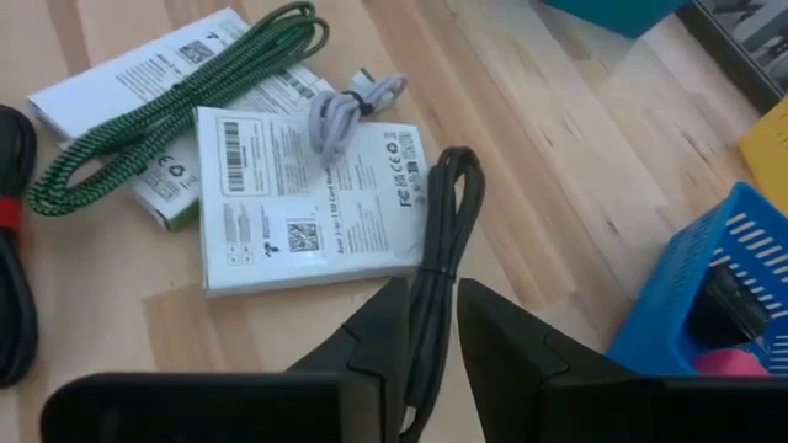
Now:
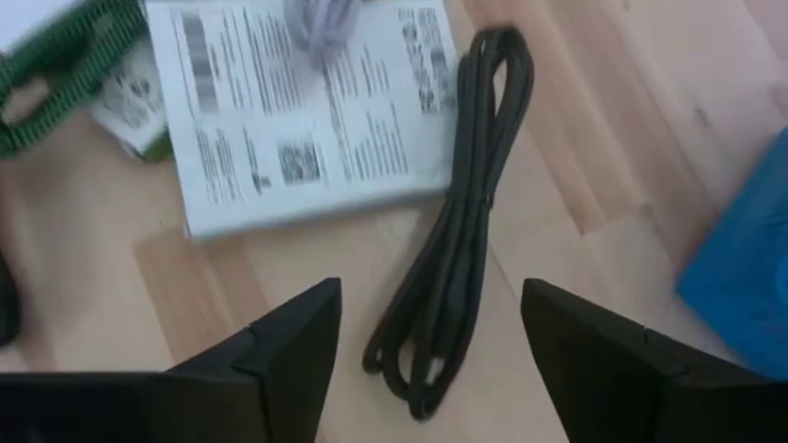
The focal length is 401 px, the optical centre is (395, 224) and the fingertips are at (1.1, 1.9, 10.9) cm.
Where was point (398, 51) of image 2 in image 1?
[383, 160]
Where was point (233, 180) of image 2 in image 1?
[249, 246]
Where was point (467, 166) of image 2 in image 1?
[435, 248]
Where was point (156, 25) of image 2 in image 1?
[203, 126]
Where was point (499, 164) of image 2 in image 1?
[460, 249]
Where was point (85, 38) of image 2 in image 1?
[143, 131]
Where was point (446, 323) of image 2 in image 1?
[418, 377]
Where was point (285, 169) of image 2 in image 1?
[291, 241]
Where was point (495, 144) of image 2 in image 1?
[457, 234]
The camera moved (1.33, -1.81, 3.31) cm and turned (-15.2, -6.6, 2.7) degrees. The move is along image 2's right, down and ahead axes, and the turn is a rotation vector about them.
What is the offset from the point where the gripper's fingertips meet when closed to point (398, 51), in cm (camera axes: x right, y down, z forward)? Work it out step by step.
Match in image 1: (383, 160)
Lens distortion: small
Corrected for the turn = (383, 160) rotated by (15.2, 6.6, -2.7) degrees = (425, 42)
Parallax in x = 425 - 398 = 27 px
Pixels from centre = 425 - 395 = 30 px
Depth = (focal length * move right - pixels from centre * move ahead) / parallax = (401 * 1.33 - 30 * 3.31) / 27 = (533.33 - 99.3) / 27 = 434.03 / 27 = 16.1 cm
Right of the camera = (x - centre x) * depth / focal length = (398 - 395) * 16.1 / 401 = 0.1 cm
Down from the camera = (y - centre y) * depth / focal length = (51 - 224) * 16.1 / 401 = -6.9 cm
From the fingertips = (right, down, depth) - fingertips = (0.1, -6.9, 16.1) - (1.1, 1.9, 10.9) = (-1.0, -8.8, 5.2) cm
Between the fingers? no
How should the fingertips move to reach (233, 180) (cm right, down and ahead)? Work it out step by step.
Match in image 1: (249, 246)
Lens distortion: small
Corrected for the turn = (249, 246) rotated by (15.2, 6.6, -2.7) degrees = (296, 145)
Parallax in x = 296 - 233 = 63 px
Pixels from centre = 296 - 395 = -99 px
Depth = (focal length * move right - pixels from centre * move ahead) / parallax = (401 * 1.33 - (-99) * 3.31) / 63 = (533.33 - (-327.69)) / 63 = 861.02 / 63 = 13.7 cm
Right of the camera = (x - centre x) * depth / focal length = (233 - 395) * 13.7 / 401 = -5.5 cm
Down from the camera = (y - centre y) * depth / focal length = (180 - 224) * 13.7 / 401 = -1.5 cm
From the fingertips = (right, down, depth) - fingertips = (-5.5, -1.5, 13.7) - (1.1, 1.9, 10.9) = (-6.6, -3.4, 2.8) cm
Between the fingers? no
